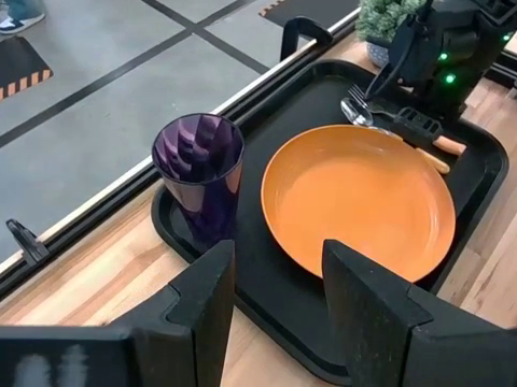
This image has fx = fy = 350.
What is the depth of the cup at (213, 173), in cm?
35.9
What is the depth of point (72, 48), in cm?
215.6
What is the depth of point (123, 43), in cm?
219.2
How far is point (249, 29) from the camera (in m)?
2.294
